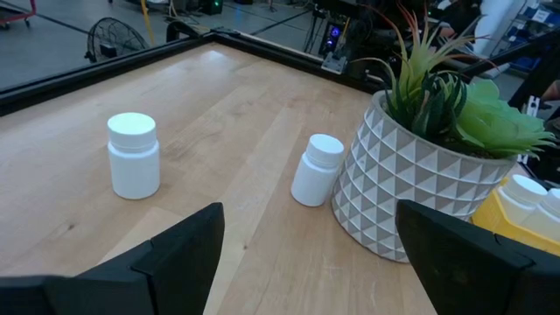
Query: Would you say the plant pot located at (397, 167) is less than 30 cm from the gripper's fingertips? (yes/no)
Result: yes
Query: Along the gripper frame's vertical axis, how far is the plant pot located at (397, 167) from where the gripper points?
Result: down by 28 mm
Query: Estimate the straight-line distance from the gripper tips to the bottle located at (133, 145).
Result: approx. 177 mm
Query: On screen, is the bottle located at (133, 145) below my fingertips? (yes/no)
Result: no
